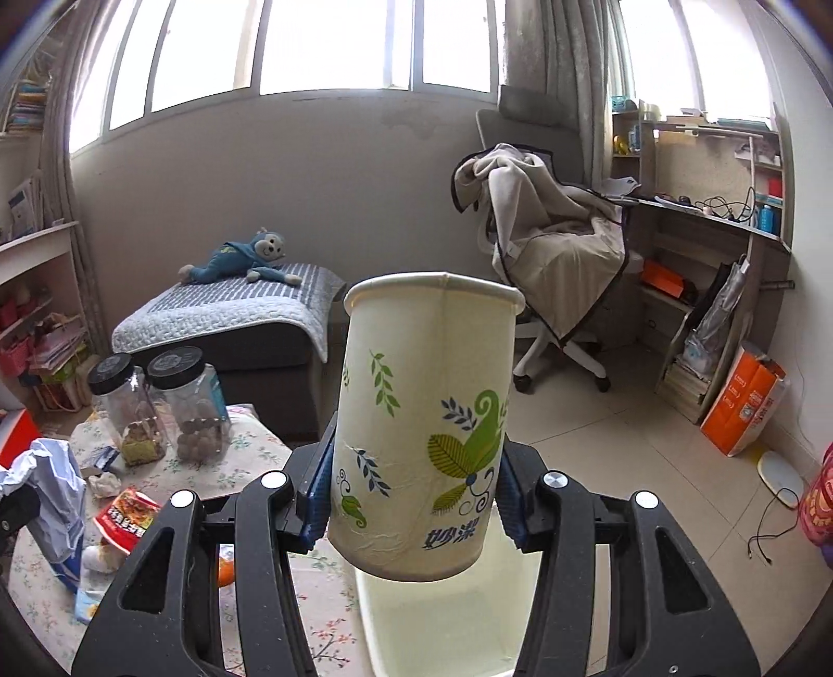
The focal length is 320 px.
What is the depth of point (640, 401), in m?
0.947
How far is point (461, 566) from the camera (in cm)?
7.7
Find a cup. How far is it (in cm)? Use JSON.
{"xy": [426, 377], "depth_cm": 7.7}
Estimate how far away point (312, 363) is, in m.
0.731
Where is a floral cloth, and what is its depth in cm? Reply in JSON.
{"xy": [325, 581], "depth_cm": 25.6}
